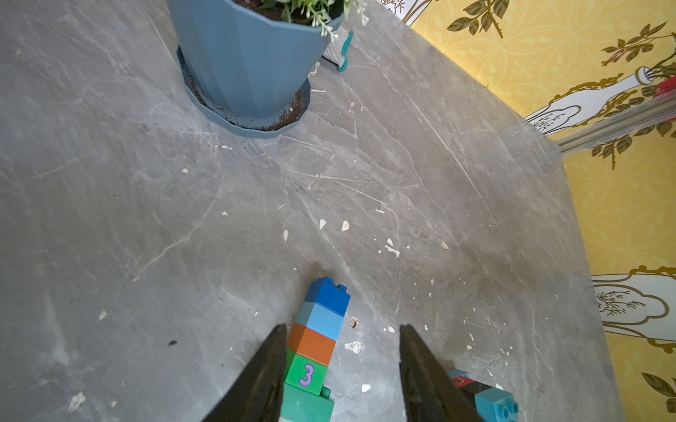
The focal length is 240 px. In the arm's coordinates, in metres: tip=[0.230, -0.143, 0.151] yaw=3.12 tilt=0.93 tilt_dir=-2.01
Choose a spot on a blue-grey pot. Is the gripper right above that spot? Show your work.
Blue-grey pot: at (250, 56)
Going straight down, the gripper lands at: (263, 316)
Gap right in the picture ≈ -0.049 m
Gap up in the picture ≈ 0.163 m
Picture right, in the arm's axes = (cos(yaw), sin(yaw)) = (cos(3.12), sin(3.12)) = (-1.000, 0.022)
Picture up, in the arm's axes = (-sin(yaw), cos(yaw)) = (-0.022, -1.000)
Move = gap right × picture right + gap up × picture up = -0.049 × (-1.000, 0.022) + 0.163 × (-0.022, -1.000) = (0.045, -0.164) m
Goal = tip + move = (0.230, -0.143) + (0.045, -0.164) = (0.275, -0.307) m
Length of the move = √(0.045² + (-0.164)²) = 0.170 m
Lined up (within 0.02 m)? 0.170 ≥ 0.02, so no
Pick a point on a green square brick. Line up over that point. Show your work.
Green square brick: at (306, 372)
Going straight down, the gripper lands at: (263, 316)
Gap right in the picture ≈ 0.030 m
Gap up in the picture ≈ -0.037 m
Picture right, in the arm's axes = (cos(yaw), sin(yaw)) = (cos(3.12), sin(3.12)) = (-1.000, 0.022)
Picture up, in the arm's axes = (-sin(yaw), cos(yaw)) = (-0.022, -1.000)
Move = gap right × picture right + gap up × picture up = 0.030 × (-1.000, 0.022) + (-0.037) × (-0.022, -1.000) = (-0.029, 0.038) m
Goal = tip + move = (0.230, -0.143) + (-0.029, 0.038) = (0.201, -0.105) m
Length of the move = √((-0.029)² + 0.038²) = 0.048 m
Lined up already (within 0.02 m)? 0.048 ≥ 0.02, so no
